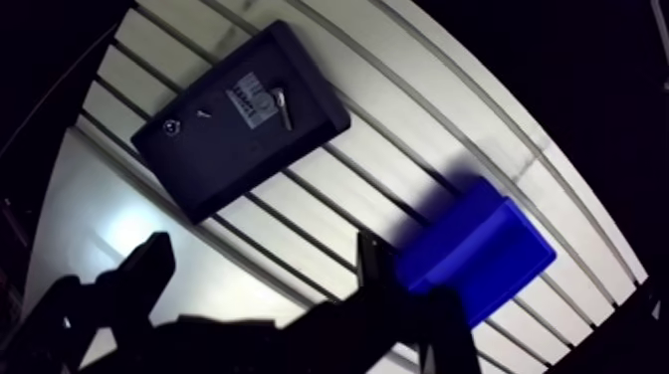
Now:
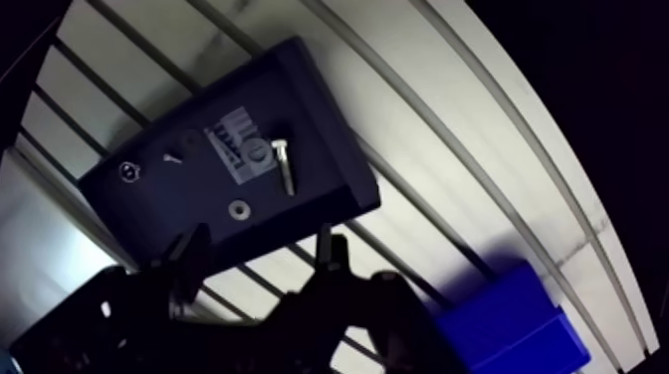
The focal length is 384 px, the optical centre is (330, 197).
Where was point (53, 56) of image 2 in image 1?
[111, 52]
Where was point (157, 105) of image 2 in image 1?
[190, 78]
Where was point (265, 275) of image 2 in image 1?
[275, 205]
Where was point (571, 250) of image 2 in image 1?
[522, 166]
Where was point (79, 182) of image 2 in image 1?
[130, 140]
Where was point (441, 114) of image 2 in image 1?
[389, 64]
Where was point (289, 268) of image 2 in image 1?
[293, 196]
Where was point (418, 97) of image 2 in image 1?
[371, 54]
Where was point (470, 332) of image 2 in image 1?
[442, 236]
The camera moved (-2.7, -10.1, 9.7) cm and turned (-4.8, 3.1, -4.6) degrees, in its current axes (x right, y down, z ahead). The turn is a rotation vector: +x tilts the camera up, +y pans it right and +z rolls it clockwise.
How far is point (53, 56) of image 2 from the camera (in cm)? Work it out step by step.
Match in image 1: (111, 52)
Lens distortion: too large to triangulate
Depth by eye ≈ 23.9 cm
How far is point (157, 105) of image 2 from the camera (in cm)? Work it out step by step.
Match in image 1: (190, 78)
Lens distortion: too large to triangulate
Depth by eye ≈ 26.0 cm
